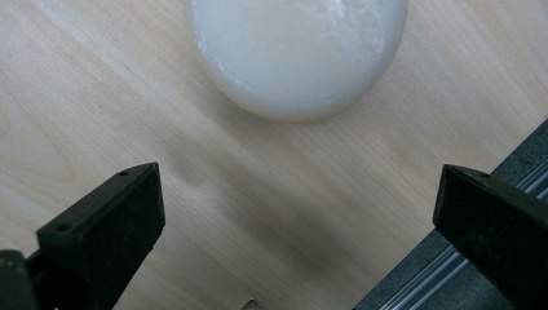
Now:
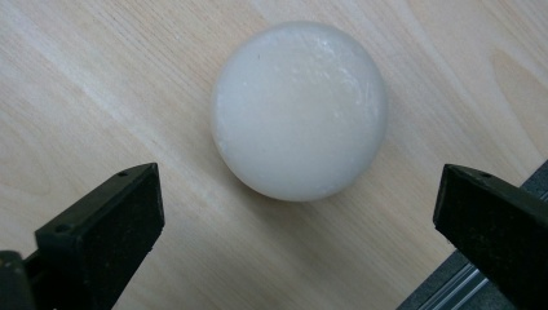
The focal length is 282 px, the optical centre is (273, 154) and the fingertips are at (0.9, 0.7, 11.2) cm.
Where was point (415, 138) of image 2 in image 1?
[433, 58]
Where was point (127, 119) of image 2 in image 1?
[93, 41]
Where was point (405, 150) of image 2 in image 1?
[420, 71]
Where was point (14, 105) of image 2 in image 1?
out of view
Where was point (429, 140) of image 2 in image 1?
[450, 59]
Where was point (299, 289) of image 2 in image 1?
[301, 236]
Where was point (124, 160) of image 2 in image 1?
[94, 92]
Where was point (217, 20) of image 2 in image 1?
out of view
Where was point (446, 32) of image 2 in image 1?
out of view
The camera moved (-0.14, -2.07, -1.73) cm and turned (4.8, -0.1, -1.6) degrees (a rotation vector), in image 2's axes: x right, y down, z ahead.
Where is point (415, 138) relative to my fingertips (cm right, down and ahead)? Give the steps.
In image 1: (433, 58)
Lens distortion: small
Corrected for the turn = (433, 58) rotated by (-4.8, 0.1, 1.6) degrees = (432, 88)
Disparity in y = 88 - 138 = -50 px
Pixels from centre = 88 - 154 = -66 px
Depth = (focal length * move down - pixels from centre * move ahead) / disparity = (282 * (-2.07) - (-66) * (-1.73)) / (-50) = (-583.74 - 114.18) / (-50) = -697.92 / (-50) = 14.0 cm
Right of the camera = (x - centre x) * depth / focal length = (415 - 273) * 14.0 / 282 = 7.0 cm
Down from the camera = (y - centre y) * depth / focal length = (138 - 154) * 14.0 / 282 = -0.8 cm
Offset = (right, down, depth) - fingertips = (7.0, -0.8, 14.0) - (0.9, 0.7, 11.2) = (6.1, -1.5, 2.8) cm
Would closing now pinch that exact spot? no
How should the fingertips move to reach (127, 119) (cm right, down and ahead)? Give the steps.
In image 1: (93, 41)
Lens distortion: small
Corrected for the turn = (93, 41) rotated by (-4.8, 0.1, 1.6) degrees = (102, 63)
Disparity in y = 63 - 119 = -56 px
Pixels from centre = 63 - 154 = -91 px
Depth = (focal length * move down - pixels from centre * move ahead) / disparity = (282 * (-2.07) - (-91) * (-1.73)) / (-56) = (-583.74 - 157.43) / (-56) = -741.17 / (-56) = 13.2 cm
Right of the camera = (x - centre x) * depth / focal length = (127 - 273) * 13.2 / 282 = -6.8 cm
Down from the camera = (y - centre y) * depth / focal length = (119 - 154) * 13.2 / 282 = -1.6 cm
Offset = (right, down, depth) - fingertips = (-6.8, -1.6, 13.2) - (0.9, 0.7, 11.2) = (-7.7, -2.3, 2.0) cm
Would closing now pinch that exact spot? no
